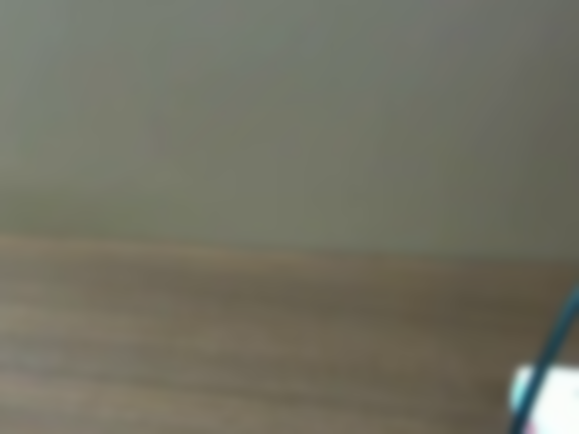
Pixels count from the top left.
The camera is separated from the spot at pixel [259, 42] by 58 centimeters.
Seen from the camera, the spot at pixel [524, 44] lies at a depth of 59 centimeters.
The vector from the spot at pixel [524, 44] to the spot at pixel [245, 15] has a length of 22 centimeters.
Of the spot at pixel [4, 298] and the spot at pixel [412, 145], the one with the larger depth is the spot at pixel [412, 145].
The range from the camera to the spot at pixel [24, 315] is 51 centimeters.
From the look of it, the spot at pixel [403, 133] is 61 centimeters from the camera.
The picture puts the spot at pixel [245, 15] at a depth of 58 centimeters.
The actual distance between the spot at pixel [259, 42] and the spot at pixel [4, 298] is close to 30 centimeters.
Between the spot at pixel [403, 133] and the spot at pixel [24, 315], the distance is 36 centimeters.
